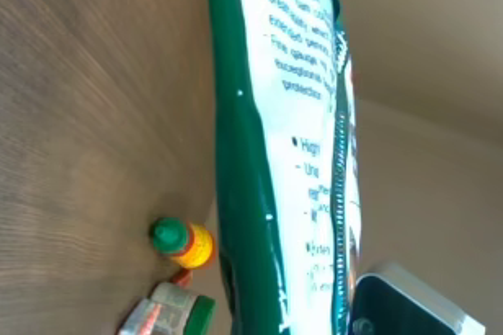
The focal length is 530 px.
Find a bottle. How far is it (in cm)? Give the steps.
Pixel: (180, 239)
Edges: (174, 260), (192, 223)
Span in the image = √((192 − 174)² + (260 − 223)²) = 41 px
Real span ≈ 4.7 cm
Depth = focal length × real span / span in the image = 530 × 4.7 / 41 = 60.8 cm
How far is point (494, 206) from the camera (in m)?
0.899
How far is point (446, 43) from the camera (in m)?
0.649
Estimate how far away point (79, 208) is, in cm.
38.8
